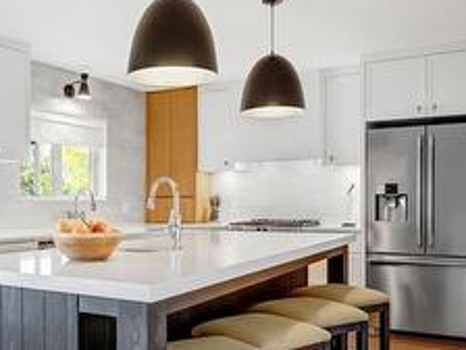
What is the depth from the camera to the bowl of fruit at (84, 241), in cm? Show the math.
Edges: (54, 236), (121, 241)
Real size across the line of sight ≈ 25.2 cm
Size in pixels = √((121 - 54)² + (241 - 236)²) = 67 px
Focal length ≈ 640 px
Depth = focal length × real size / size in pixels = 640 × 25.2 / 67 = 240.7 cm
